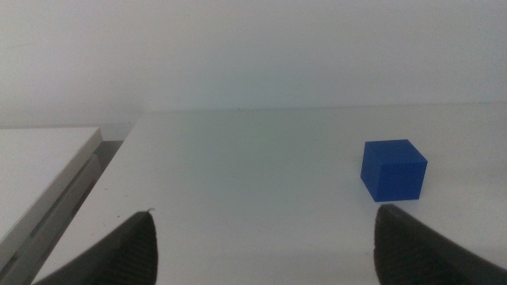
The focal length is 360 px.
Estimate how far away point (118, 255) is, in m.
0.091
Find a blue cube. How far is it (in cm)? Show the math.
Position in the image: (394, 169)
Opposite edges: (360, 172), (425, 169)
Apparent size = sqrt((425 - 360)**2 + (172 - 169)**2) = 65 px
Physical size ~ 7.2 cm
Distance from the camera = focal length * physical size / apparent size = 360 * 7.2 / 65 = 39.9 cm
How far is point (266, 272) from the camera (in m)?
0.323
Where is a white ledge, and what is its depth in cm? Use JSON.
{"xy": [47, 174], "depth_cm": 46.8}
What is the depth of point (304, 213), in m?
0.389
